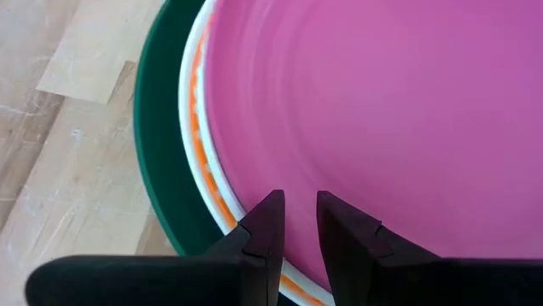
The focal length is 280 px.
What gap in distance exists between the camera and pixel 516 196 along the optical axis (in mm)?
110

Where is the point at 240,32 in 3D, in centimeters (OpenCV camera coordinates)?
(-1.4, -5.6, 12.8)

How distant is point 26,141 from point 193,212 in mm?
118

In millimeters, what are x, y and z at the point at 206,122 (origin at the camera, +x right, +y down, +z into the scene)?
(-28, -13, 118)

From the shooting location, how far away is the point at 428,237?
0.360 feet

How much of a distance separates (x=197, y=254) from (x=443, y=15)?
156mm

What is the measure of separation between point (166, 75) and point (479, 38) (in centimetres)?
15.0

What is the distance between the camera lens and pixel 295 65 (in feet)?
0.43

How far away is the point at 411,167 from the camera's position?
4.63 inches

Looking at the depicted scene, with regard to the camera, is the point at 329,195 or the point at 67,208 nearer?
the point at 329,195

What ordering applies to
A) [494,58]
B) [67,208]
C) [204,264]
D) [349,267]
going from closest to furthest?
[204,264]
[349,267]
[494,58]
[67,208]

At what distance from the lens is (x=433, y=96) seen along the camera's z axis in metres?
0.12

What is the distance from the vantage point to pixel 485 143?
11.7cm

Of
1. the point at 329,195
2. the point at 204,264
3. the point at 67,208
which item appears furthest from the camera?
the point at 67,208

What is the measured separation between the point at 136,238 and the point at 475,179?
164 millimetres

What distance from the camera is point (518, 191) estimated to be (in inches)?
4.34

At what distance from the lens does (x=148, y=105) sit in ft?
0.43

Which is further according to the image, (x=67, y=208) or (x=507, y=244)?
(x=67, y=208)

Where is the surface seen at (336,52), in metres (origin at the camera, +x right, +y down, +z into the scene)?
(0.031, -0.048, 0.131)

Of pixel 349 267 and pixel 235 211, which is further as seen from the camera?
pixel 235 211

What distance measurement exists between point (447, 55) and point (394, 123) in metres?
0.04

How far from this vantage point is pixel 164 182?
0.12 m

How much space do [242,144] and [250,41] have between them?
0.05 m
